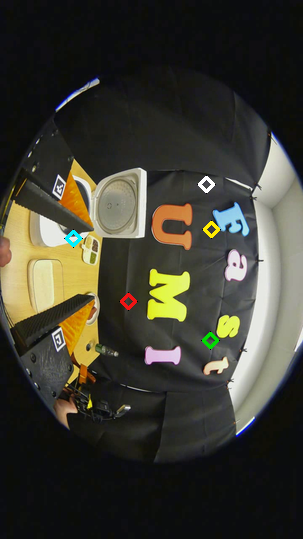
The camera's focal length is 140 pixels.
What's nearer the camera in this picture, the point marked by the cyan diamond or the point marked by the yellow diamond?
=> The point marked by the cyan diamond, it seems.
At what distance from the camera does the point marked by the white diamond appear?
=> Somewhere near 76.2 cm.
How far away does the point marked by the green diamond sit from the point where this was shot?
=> It's 78.3 cm away.
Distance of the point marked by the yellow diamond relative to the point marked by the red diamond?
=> I'd say 81.6 cm.
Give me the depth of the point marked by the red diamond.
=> About 87.4 cm from the camera.
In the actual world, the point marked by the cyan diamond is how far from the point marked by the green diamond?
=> ~109.0 cm
